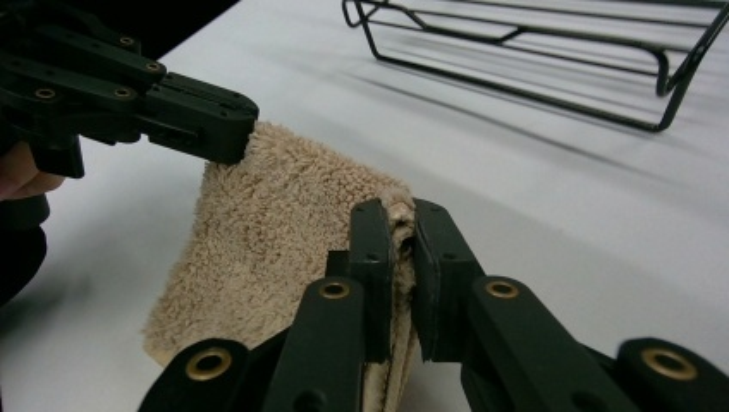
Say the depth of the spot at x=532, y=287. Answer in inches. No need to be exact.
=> Close to 6 inches.
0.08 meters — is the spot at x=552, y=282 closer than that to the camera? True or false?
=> False
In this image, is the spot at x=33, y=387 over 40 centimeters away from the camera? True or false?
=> False
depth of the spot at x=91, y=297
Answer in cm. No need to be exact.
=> The camera is 24 centimeters from the spot at x=91, y=297.
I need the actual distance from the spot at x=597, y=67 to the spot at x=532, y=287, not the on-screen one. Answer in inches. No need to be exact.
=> Somewhere around 6 inches.
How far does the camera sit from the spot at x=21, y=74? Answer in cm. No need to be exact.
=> I'd say 13 centimeters.
